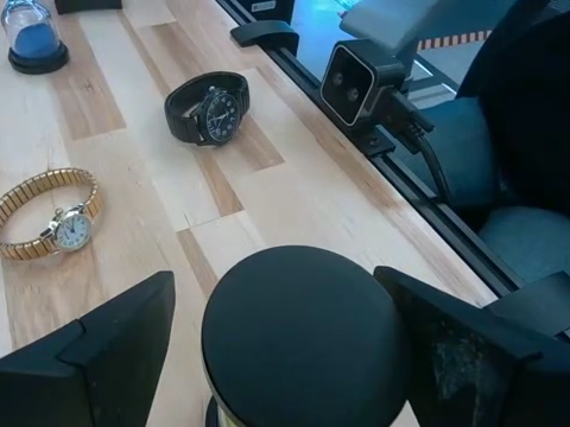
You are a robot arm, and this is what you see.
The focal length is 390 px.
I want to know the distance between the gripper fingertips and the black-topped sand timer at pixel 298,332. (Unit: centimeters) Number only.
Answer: 3.1
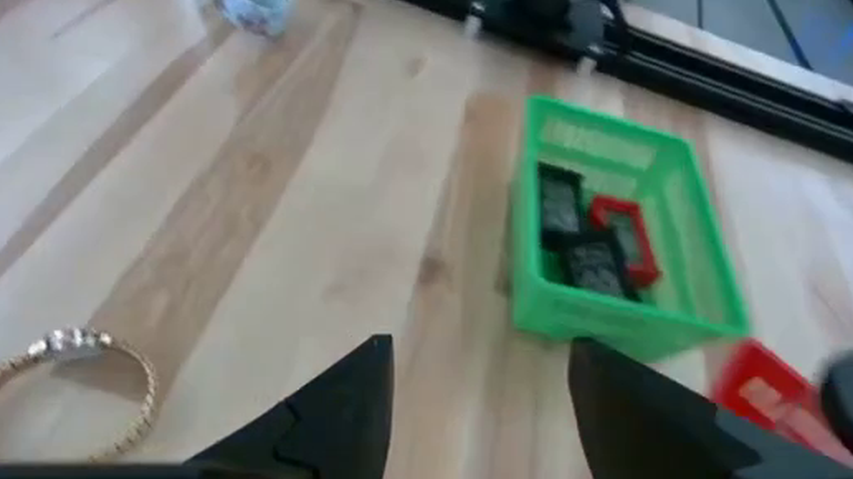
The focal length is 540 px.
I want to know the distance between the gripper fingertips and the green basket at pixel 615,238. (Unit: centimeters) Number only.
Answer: 22.6
